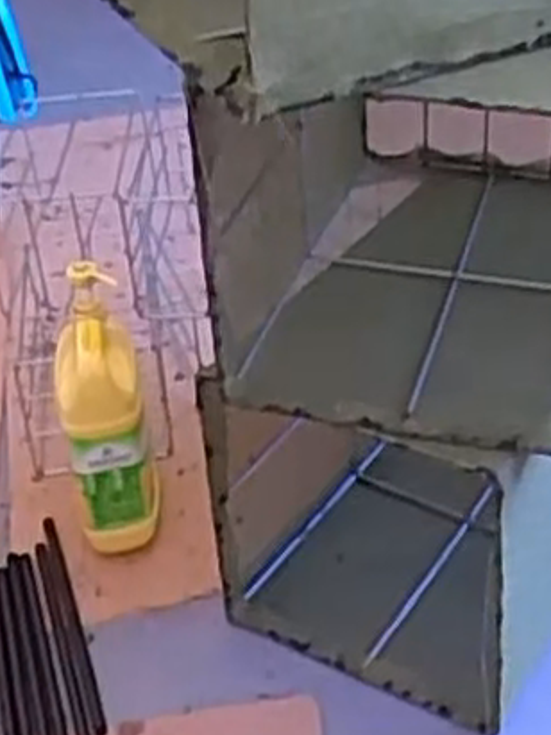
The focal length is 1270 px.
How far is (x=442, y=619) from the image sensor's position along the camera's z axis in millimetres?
1121

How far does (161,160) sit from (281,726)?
66.7cm

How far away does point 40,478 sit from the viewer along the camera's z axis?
51.44 inches

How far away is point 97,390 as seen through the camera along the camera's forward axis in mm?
1110

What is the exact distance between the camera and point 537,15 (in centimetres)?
77.8

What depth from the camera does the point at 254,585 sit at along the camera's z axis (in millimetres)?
1162

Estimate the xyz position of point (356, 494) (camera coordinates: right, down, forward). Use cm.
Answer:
(7.9, 11.9, 122.9)

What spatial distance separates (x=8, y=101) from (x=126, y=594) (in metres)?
1.037

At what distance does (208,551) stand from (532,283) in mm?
407

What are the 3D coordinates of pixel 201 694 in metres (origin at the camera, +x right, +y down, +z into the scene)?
(-0.058, 0.266, 1.095)

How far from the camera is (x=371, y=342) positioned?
3.457 ft

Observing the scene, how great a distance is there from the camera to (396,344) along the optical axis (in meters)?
1.058

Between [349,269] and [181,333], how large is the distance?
0.409 meters

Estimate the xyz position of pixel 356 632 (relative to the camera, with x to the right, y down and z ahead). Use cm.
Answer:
(7.2, 22.6, 112.4)

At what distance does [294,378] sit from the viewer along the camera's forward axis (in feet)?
3.438

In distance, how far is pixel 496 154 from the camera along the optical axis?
1.194 meters

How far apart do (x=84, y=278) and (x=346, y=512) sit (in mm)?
326

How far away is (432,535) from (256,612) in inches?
7.30
